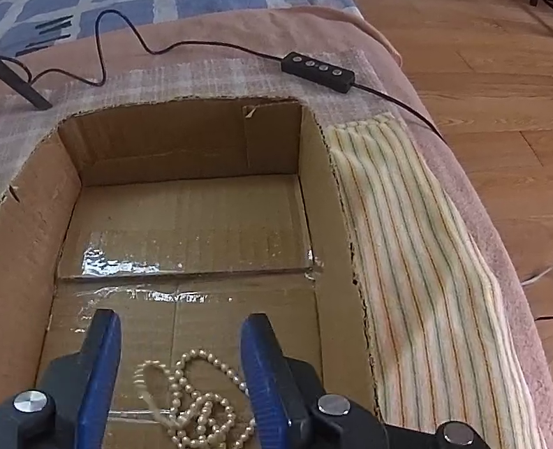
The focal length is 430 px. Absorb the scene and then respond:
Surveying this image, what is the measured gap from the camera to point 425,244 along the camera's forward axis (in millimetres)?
259

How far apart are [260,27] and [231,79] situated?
112 millimetres

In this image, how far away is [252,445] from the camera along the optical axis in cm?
18.2

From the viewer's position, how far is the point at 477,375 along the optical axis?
0.208m

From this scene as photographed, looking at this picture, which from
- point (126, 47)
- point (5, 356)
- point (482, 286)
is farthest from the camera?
point (126, 47)

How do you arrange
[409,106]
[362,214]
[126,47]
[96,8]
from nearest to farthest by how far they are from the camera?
1. [362,214]
2. [409,106]
3. [126,47]
4. [96,8]

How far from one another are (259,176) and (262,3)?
34.6 centimetres

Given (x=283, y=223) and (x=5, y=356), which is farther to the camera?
(x=283, y=223)

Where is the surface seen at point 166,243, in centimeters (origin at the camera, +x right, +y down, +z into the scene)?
(-6.6, 1.2, 25.3)

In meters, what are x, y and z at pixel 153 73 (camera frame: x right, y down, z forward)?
(-0.115, -0.148, 0.388)

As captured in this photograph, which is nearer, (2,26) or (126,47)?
(126,47)

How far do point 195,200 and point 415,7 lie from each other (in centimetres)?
129.2

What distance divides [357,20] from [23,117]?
15.33 inches

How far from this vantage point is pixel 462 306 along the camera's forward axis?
0.231 m

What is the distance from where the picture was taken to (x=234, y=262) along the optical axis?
246 mm

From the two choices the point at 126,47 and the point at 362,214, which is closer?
the point at 362,214

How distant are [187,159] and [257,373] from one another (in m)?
0.197

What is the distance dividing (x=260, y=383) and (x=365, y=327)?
72mm

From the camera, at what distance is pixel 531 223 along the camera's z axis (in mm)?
696

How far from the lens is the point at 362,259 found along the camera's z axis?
0.254 meters

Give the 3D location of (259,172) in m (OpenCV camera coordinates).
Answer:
(-0.011, -0.034, 0.286)

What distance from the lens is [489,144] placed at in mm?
823

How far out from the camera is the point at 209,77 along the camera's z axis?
380 mm
